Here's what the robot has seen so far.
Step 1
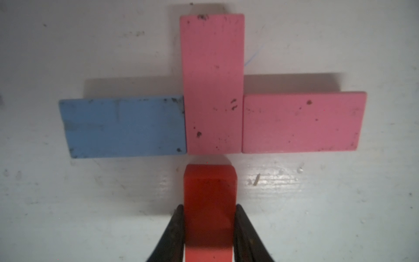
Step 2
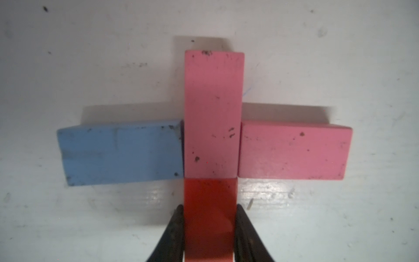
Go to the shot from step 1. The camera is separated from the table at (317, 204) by 0.099 metres.
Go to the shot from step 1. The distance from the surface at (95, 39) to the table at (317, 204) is 0.160 metres.
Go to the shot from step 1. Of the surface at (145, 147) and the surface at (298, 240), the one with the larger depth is the surface at (298, 240).
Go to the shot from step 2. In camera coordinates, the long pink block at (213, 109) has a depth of 0.070 metres.
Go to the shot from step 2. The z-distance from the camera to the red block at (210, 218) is 0.077 metres.
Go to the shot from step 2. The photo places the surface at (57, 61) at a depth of 0.076 metres.
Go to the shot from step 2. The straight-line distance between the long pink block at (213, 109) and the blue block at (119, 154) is 0.051 metres.
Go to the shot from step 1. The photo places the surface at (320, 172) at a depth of 0.093 metres.
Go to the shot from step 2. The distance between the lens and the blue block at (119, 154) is 0.074 metres.
